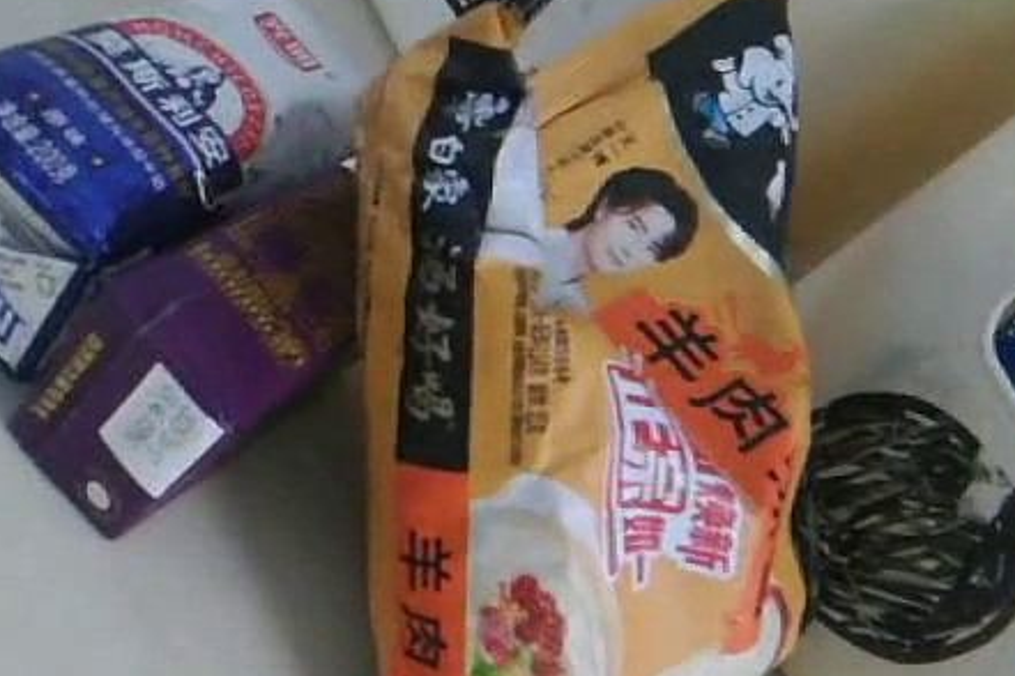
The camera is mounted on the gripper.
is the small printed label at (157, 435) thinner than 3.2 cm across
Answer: yes
